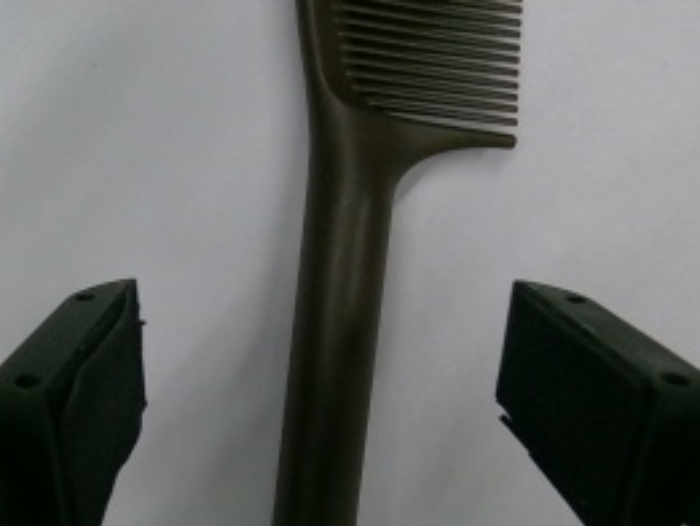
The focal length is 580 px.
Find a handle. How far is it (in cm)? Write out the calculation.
Position in the image: (347, 186)
Edge pixels: (290, 372), (370, 381)
Size in the image = sqrt((370 - 290)^2 + (381 - 372)^2) = 81 px
Physical size ≈ 1.7 cm
Distance = focal length * physical size / size in the image = 580 * 1.7 / 81 = 12.2 cm
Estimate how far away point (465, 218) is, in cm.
13.6
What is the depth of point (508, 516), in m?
0.147
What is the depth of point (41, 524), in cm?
7.3
